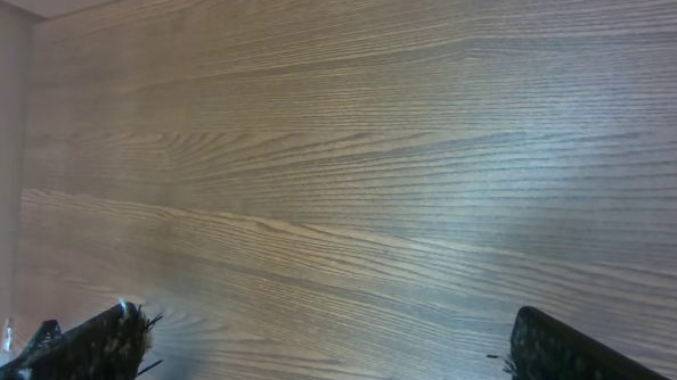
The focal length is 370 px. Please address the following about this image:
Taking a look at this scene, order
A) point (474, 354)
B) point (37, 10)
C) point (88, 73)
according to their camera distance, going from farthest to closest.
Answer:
point (37, 10), point (88, 73), point (474, 354)

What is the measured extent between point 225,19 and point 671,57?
54.8cm

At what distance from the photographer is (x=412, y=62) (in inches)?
17.00

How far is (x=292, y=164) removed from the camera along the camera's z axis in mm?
502

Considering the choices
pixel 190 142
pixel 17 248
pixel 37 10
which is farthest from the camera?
pixel 17 248

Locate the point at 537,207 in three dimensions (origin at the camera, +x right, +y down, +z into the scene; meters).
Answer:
(0.199, 0.018, 0.370)

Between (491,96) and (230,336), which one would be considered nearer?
(491,96)

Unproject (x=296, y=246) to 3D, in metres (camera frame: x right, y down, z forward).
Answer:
(-0.056, 0.075, 0.495)

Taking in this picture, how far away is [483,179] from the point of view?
0.39 meters

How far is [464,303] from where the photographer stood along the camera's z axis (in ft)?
1.30

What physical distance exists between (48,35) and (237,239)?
70.1 centimetres

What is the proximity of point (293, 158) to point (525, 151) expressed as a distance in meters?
0.28

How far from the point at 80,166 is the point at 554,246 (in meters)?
0.83

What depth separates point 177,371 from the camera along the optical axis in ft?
1.93

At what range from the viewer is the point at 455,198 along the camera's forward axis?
0.41 m

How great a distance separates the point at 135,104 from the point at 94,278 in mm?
343

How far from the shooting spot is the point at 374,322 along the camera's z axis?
17.42 inches

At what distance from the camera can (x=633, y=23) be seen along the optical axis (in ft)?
1.11

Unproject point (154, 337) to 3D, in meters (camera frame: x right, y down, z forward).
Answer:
(-0.310, 0.249, 0.615)

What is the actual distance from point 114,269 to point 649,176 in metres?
0.79

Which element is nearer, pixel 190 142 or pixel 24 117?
pixel 190 142

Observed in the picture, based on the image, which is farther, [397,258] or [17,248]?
[17,248]

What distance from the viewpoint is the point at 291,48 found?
51.0 centimetres
